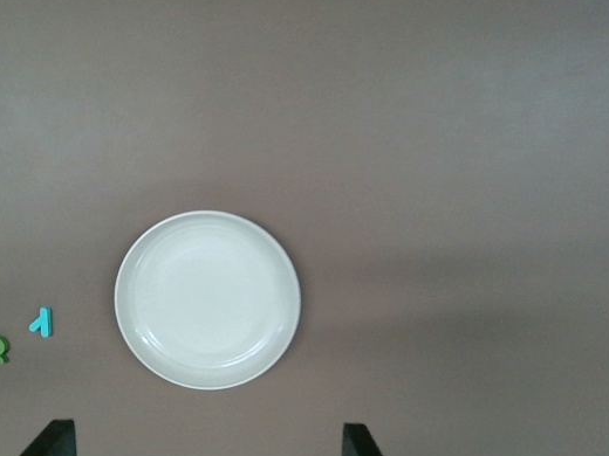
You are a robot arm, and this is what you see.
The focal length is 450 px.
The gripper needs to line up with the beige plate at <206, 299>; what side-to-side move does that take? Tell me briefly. 26 mm left or so.
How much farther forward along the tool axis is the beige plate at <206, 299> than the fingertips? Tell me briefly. About 341 mm along the axis.
